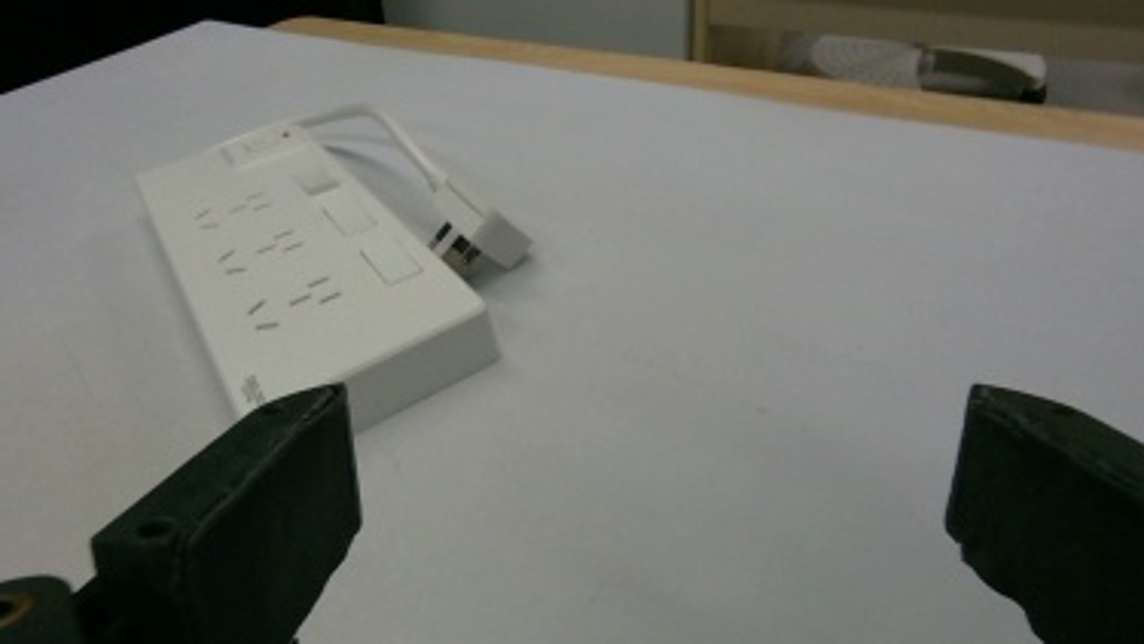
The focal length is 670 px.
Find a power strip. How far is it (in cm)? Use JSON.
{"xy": [327, 303], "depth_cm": 23.4}
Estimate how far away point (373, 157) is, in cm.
37.8
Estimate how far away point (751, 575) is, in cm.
17.3
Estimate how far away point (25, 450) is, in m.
0.23
